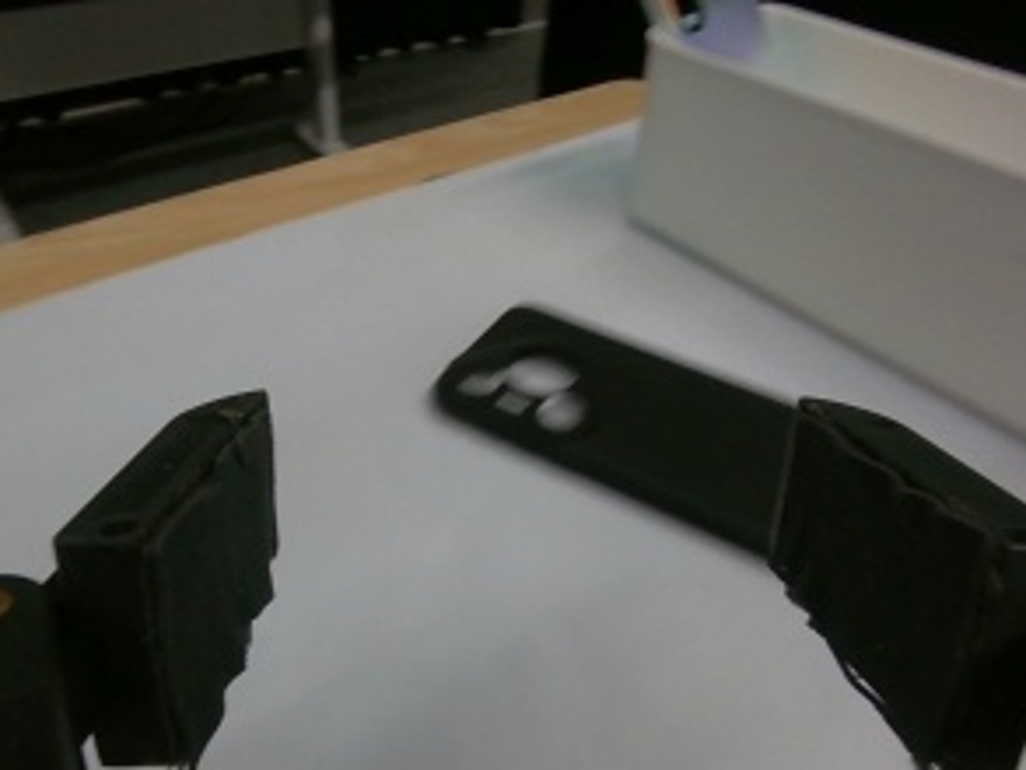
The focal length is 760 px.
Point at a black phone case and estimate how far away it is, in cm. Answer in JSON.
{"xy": [667, 432], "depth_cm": 27.8}
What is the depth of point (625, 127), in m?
0.500
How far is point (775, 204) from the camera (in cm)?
33.0
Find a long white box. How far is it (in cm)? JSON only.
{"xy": [947, 201], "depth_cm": 27.5}
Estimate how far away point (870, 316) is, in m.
0.319
